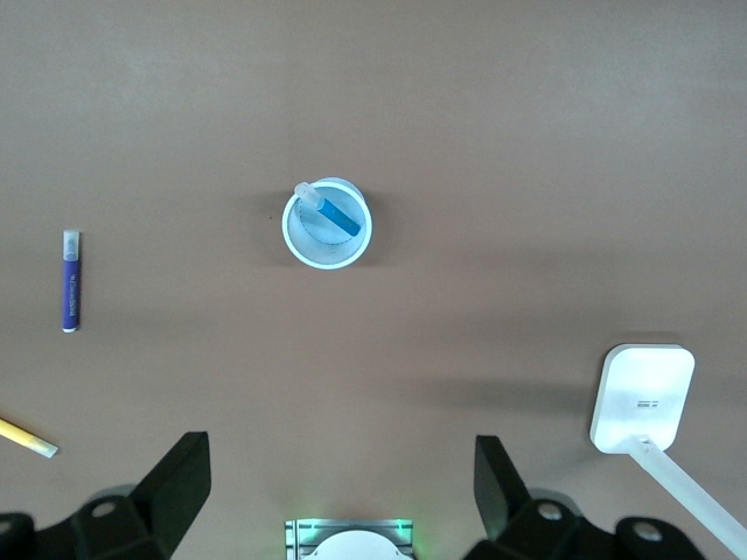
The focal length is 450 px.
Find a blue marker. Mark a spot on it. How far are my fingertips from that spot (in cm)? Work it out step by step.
Where the fingertips would meet: pixel (346, 446), depth ≈ 16.4 cm
Blue marker: pixel (71, 238), depth ≈ 54.1 cm
Forward = object depth - fingertip depth = 54.1 - 16.4 = 37.7 cm
Right of the fingertips ≈ -35.8 cm
Down from the fingertips ≈ -11.2 cm
Total distance = √(forward² + right² + down²) = √(37.7² + (-35.8)² + (-11.2)²) = 53.2 cm
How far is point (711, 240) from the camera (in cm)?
57.5
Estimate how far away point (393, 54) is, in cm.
50.0
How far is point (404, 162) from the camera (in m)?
0.534
